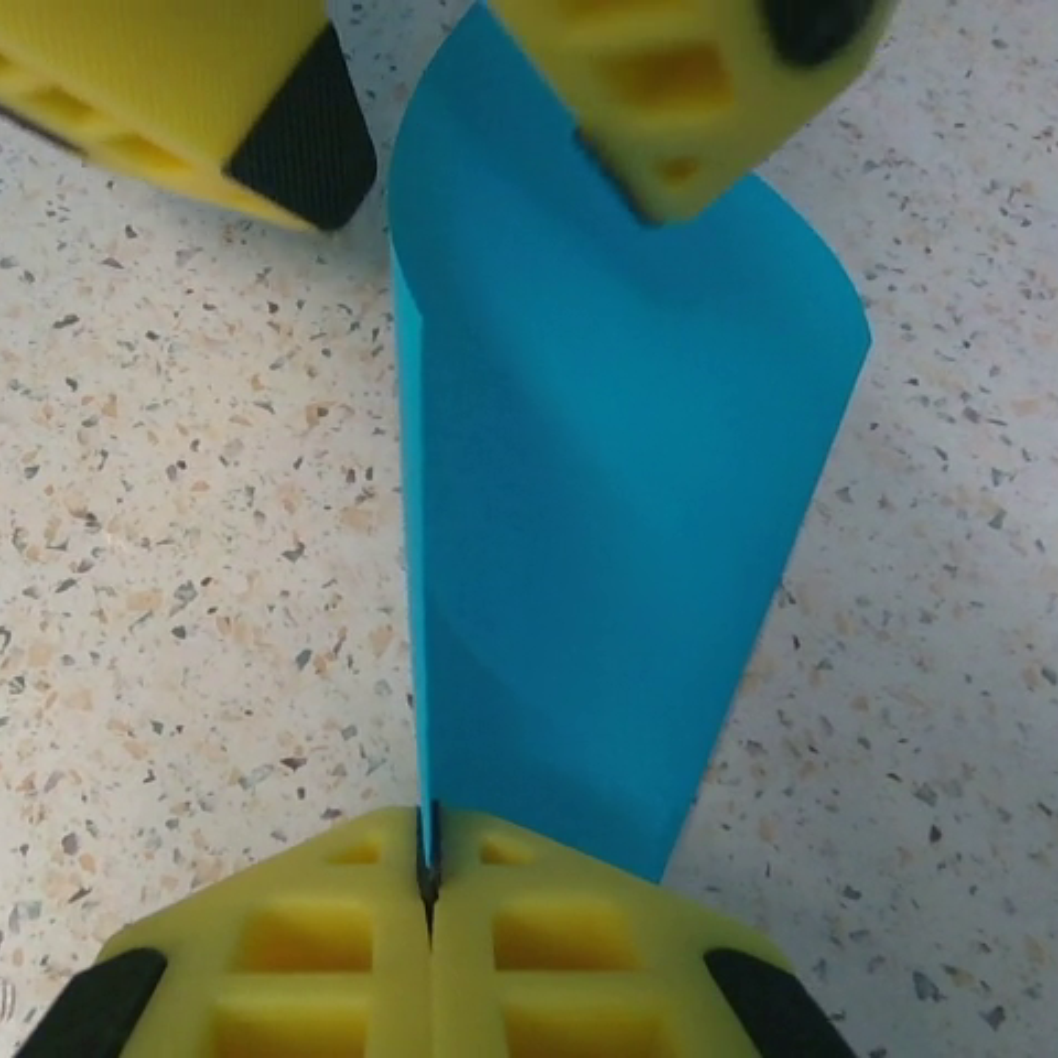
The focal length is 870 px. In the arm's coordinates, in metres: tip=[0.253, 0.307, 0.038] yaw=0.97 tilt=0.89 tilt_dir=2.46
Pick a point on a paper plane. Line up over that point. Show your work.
Paper plane: pixel (594, 505)
Spot straight below the gripper: (412, 873)
Offset right in the image ~ 0.027 m
Offset up in the image ~ 0.054 m
Image right, in the arm's axes = (cos(yaw), sin(yaw)) = (cos(0.97), sin(0.97)) = (0.565, 0.825)
Image up, in the arm's axes = (-sin(yaw), cos(yaw)) = (-0.825, 0.565)
Move = offset right * image right + offset up * image up = 0.027 * (0.565, 0.825) + 0.054 * (-0.825, 0.565) = (-0.029, 0.053) m
Target = tip + move = (0.253, 0.307) + (-0.029, 0.053) = (0.224, 0.360) m
Distance to move = sqrt((-0.029)**2 + 0.053**2) = 0.060 m
Lined up already (within 0.02 m)? 0.060 >= 0.02, so no
